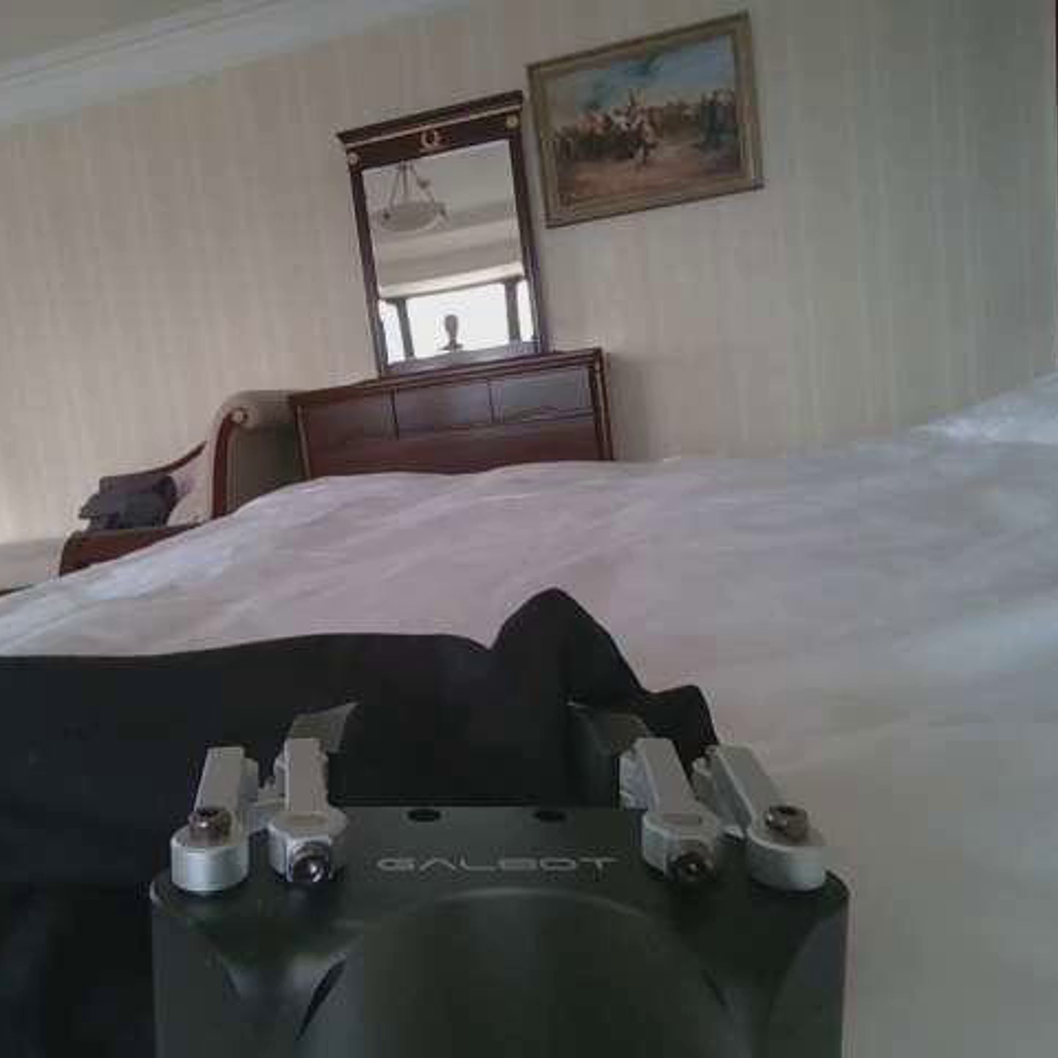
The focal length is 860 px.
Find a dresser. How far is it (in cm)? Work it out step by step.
Position in the image: (525, 408)
Opposite edges: (298, 431), (608, 403)
Size in pixels = sqrt((608 - 298)^2 + (431 - 403)^2) = 311 px
True size ≈ 114.1 cm
Distance = focal length * true size / size in pixels = 860 * 114.1 / 311 = 315.5 cm
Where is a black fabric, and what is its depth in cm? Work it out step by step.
Position in the image: (133, 501)
Opposite edges: (84, 504), (174, 498)
Size in pixels = sqrt((174 - 84)^2 + (504 - 498)^2) = 90 px
True size ≈ 37.9 cm
Distance = focal length * true size / size in pixels = 860 * 37.9 / 90 = 362.2 cm
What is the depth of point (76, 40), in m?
3.589
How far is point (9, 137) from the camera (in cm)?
387.3
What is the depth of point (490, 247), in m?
3.399
